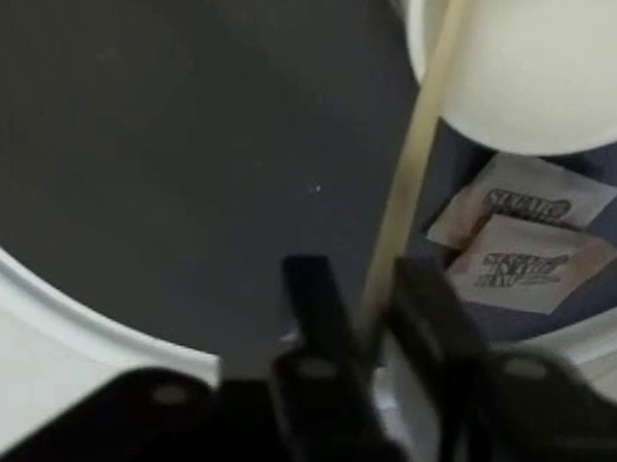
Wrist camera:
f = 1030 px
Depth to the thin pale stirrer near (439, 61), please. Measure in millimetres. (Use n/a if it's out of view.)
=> About 206 mm
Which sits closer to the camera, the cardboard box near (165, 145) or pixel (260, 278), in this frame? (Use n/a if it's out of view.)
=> n/a
